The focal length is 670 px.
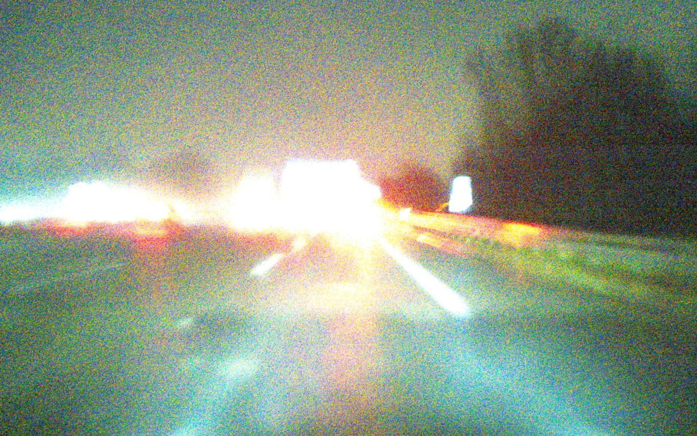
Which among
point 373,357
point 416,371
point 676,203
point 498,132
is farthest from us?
point 498,132

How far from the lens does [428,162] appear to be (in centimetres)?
3918

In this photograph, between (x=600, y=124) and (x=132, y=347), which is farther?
(x=600, y=124)

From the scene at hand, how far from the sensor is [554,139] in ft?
96.7

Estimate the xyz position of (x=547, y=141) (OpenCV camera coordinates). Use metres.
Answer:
(8.79, -3.21, 29.33)

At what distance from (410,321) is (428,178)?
30.4 m

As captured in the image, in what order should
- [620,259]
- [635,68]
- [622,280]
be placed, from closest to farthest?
[622,280] → [620,259] → [635,68]

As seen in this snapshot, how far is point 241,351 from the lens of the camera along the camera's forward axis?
7.21 m

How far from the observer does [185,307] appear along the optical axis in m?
10.1

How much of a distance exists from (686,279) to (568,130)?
44.9ft

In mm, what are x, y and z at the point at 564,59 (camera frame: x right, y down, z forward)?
(8364, -5874, 25706)

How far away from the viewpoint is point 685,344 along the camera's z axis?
25.5ft

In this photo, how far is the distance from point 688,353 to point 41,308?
8745 millimetres

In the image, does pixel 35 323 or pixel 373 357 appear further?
pixel 35 323

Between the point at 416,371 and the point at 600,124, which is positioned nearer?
the point at 416,371

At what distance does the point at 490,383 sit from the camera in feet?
19.6

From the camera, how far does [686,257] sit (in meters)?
11.5

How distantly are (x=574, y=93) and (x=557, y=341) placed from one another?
19.2 metres

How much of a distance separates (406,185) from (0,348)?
3295 centimetres

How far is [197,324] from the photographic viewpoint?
880 cm

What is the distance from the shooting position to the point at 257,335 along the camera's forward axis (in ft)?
26.7

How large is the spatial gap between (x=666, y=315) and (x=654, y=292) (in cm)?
104

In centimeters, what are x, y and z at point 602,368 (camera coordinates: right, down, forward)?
(252, 141, 660)
